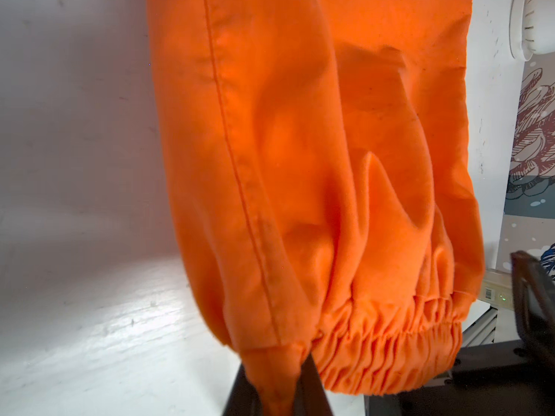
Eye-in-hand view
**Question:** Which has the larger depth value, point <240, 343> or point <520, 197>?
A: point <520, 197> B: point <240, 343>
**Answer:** A

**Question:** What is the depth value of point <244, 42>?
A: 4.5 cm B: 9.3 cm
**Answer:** B

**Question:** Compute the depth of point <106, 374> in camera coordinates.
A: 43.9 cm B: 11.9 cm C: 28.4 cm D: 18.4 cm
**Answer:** B

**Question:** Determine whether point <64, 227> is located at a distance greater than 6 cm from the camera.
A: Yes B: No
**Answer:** A

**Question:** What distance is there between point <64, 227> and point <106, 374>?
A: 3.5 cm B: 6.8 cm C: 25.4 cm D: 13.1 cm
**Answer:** B

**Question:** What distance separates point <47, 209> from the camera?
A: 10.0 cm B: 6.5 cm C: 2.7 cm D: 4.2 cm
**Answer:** A

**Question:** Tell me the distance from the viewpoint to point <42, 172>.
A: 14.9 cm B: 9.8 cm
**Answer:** B

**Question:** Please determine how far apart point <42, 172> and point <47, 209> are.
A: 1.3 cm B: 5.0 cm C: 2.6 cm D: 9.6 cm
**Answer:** A

